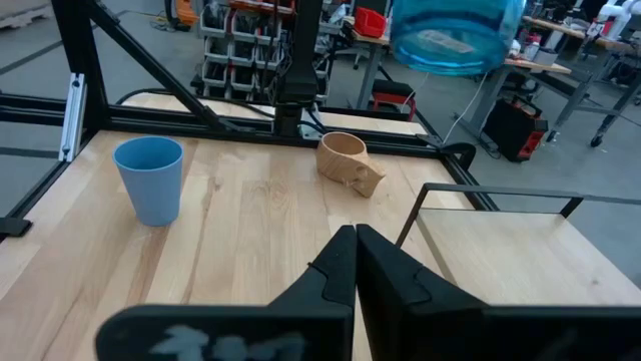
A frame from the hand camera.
If the lens is focused on the blue cup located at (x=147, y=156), should I tell the photographer to turn the focus farther or nearer to sharpen the teal tumbler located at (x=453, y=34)?

nearer

Once the picture is given a quarter turn to the left, is the teal tumbler positioned lower or higher than the blue cup?

higher

Which side of the teal tumbler needs a block so the blue cup can't slide sideways into it, left or right, from the camera's view?

left

Which would a lidar pulse from the camera bounce back from later: the teal tumbler or the blue cup?

the blue cup

